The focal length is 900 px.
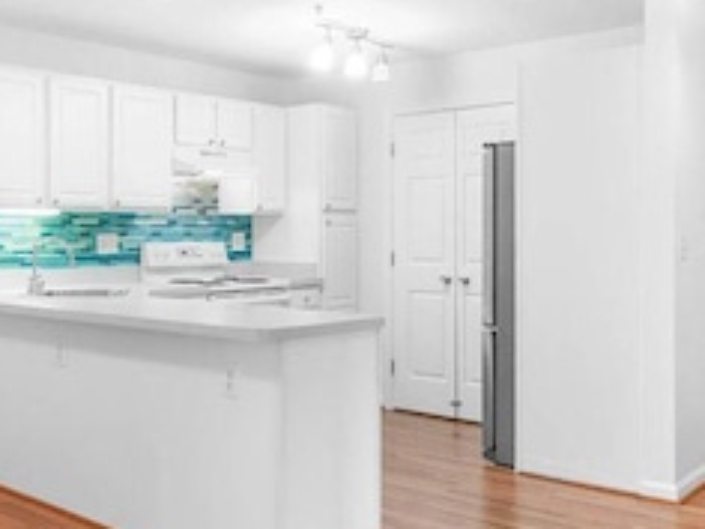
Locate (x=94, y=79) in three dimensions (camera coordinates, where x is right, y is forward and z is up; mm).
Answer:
(-1555, 5274, 1120)

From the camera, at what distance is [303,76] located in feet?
23.4

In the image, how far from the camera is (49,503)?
12.7ft

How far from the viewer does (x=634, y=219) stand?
478 cm

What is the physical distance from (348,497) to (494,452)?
2.03 m

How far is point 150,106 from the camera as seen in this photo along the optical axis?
18.1ft

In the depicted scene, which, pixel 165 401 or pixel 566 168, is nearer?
pixel 165 401

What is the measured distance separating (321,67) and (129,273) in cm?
183

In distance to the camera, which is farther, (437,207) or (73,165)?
(437,207)

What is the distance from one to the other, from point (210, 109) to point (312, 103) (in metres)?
1.27

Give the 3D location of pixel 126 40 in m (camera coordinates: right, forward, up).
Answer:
(-1.41, 5.53, 1.40)

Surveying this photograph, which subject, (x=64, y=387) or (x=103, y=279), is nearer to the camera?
(x=64, y=387)

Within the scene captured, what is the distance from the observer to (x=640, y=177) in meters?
4.77

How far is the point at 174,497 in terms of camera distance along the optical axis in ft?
11.0

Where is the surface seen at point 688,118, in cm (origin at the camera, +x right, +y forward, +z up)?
(153, 487, 68)

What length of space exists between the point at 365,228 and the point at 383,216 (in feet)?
0.61

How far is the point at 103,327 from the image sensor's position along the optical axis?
359 cm

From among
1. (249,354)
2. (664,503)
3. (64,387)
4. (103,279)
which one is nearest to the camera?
(249,354)

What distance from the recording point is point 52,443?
3.86 meters

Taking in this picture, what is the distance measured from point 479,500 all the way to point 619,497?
27.1 inches

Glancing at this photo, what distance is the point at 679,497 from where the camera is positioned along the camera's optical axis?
4.65 metres

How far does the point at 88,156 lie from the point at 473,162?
8.68 feet

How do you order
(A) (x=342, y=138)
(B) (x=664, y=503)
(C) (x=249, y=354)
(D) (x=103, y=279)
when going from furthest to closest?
(A) (x=342, y=138)
(D) (x=103, y=279)
(B) (x=664, y=503)
(C) (x=249, y=354)
